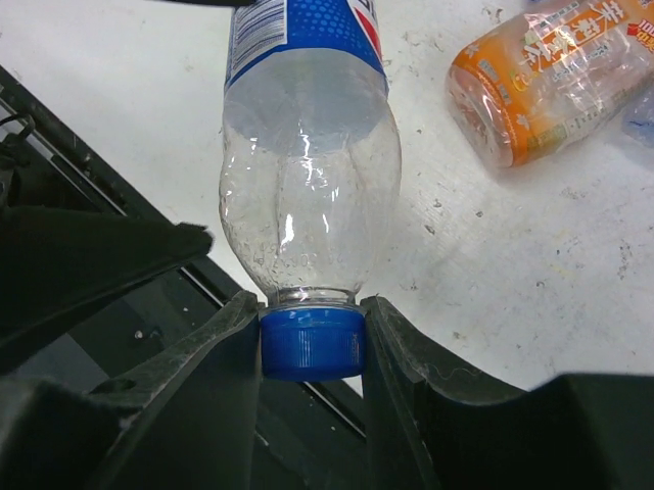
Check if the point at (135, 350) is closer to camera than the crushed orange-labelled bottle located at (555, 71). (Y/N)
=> N.
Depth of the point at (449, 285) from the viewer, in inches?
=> 15.5 inches.
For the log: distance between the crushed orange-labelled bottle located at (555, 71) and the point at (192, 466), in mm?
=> 362 millimetres.
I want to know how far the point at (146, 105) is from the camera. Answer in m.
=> 0.481 metres.
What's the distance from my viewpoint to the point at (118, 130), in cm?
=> 48.6 centimetres.
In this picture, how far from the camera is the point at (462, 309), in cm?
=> 38.9 centimetres.
